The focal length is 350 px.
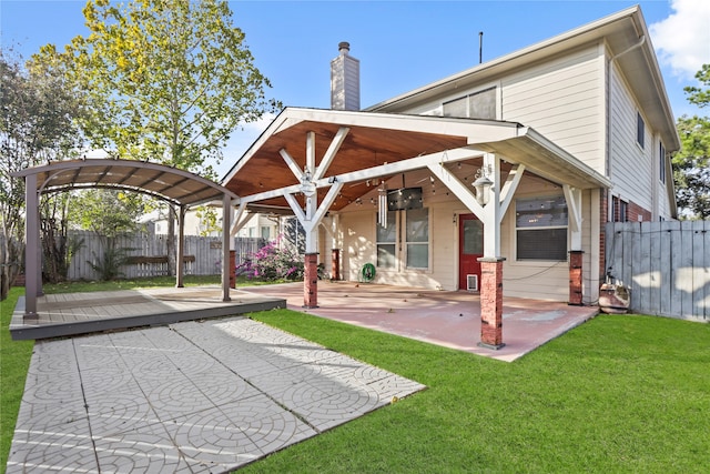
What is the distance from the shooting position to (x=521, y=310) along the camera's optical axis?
6508 mm

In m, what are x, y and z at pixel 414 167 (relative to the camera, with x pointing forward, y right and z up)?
(5.10, 0.85, 1.01)

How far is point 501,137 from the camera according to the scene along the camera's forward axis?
392 centimetres

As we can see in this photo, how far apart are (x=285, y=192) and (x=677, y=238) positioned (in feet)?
23.9

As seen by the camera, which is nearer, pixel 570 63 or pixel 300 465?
pixel 300 465

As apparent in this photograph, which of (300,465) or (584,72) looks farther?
(584,72)

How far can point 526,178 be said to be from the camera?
7605 mm

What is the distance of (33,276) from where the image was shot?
484 cm

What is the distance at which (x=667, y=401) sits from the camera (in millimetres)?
2932

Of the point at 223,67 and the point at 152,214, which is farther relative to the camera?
the point at 152,214

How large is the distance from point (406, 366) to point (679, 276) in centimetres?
586

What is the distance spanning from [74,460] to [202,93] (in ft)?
43.0

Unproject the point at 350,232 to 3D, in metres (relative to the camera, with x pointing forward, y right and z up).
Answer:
(11.80, -0.17, 0.15)

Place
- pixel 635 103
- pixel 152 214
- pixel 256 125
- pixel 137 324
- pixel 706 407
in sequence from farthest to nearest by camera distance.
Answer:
pixel 152 214, pixel 256 125, pixel 635 103, pixel 137 324, pixel 706 407

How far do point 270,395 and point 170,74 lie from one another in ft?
42.0

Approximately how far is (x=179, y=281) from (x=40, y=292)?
2.57 metres

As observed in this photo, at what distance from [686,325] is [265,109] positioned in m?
13.8

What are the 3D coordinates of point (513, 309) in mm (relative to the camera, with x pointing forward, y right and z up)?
(6617, 2949, -1345)

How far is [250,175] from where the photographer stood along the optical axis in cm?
883

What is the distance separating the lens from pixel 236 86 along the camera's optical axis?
1323 cm

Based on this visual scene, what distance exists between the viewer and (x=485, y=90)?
27.8 feet

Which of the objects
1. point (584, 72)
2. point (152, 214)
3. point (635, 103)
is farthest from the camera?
point (152, 214)

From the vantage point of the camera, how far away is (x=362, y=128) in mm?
6016
